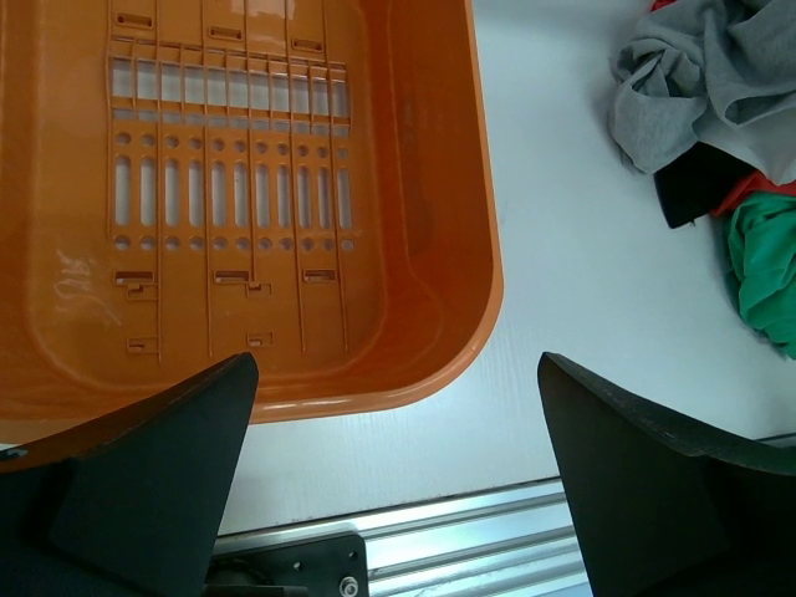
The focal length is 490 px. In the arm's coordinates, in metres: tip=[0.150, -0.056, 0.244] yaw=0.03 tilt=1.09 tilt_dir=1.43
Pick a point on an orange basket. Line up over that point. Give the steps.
Orange basket: pixel (236, 174)
Spot straight below the gripper: (306, 380)
Gap right in the image ≈ -0.056 m
Gap up in the image ≈ 0.154 m
Image right, in the arm's axes = (cos(yaw), sin(yaw)) = (cos(0.03), sin(0.03)) = (1.000, 0.030)
Image up, in the arm's axes = (-sin(yaw), cos(yaw)) = (-0.030, 1.000)
Move = gap right × image right + gap up × image up = -0.056 × (1.000, 0.030) + 0.154 × (-0.030, 1.000) = (-0.061, 0.152) m
Goal = tip + move = (0.150, -0.056) + (-0.061, 0.152) = (0.089, 0.096) m
Distance to move = √((-0.061)² + 0.152²) = 0.164 m
Lined up before the move (within 0.02 m)? 0.164 ≥ 0.02, so no
